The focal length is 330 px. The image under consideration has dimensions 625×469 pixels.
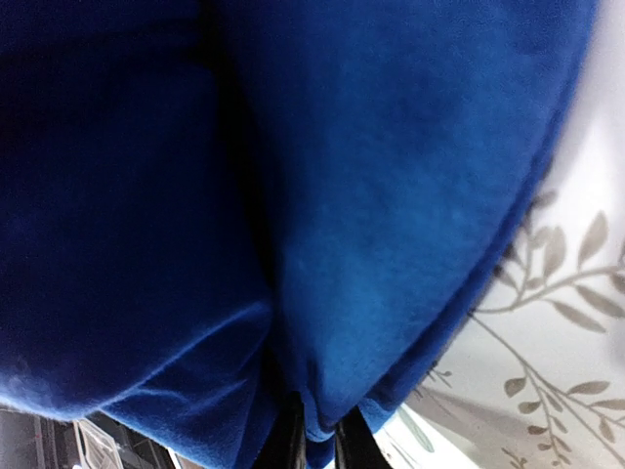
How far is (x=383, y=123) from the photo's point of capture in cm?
3.8

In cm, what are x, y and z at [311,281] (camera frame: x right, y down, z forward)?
(-0.1, 0.9, 6.2)

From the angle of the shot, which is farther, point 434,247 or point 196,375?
point 196,375

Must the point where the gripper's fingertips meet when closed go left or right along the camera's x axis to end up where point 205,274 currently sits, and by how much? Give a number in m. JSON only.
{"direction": "left", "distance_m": 0.023}

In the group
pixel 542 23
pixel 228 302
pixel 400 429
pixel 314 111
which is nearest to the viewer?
pixel 542 23

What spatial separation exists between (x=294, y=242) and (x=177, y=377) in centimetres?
4.0

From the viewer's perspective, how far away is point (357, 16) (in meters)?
0.03

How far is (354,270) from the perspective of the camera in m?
0.05

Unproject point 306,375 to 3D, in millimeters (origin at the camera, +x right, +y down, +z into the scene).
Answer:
(-2, 37, 80)

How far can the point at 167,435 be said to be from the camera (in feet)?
0.22

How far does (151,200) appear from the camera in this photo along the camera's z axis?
55 mm

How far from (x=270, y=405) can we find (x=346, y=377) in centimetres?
4.3

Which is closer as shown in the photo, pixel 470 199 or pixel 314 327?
pixel 470 199

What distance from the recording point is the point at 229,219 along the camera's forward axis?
0.225 ft

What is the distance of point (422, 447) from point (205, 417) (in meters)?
0.07

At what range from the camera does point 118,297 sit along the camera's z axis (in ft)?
0.16

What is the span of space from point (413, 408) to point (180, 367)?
64 mm

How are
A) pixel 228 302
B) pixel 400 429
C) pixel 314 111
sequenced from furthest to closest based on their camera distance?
1. pixel 400 429
2. pixel 228 302
3. pixel 314 111

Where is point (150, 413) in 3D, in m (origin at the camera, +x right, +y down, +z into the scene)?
(-0.038, 0.042, 0.063)

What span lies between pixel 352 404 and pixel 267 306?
3.1 cm

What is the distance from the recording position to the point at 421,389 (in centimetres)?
7.5

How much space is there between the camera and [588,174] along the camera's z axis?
0.03 m

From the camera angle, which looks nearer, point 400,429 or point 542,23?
point 542,23

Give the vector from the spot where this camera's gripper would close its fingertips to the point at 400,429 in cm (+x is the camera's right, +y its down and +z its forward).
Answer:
(2.8, 1.5, 0.5)

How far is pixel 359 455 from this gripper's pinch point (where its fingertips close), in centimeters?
3.5
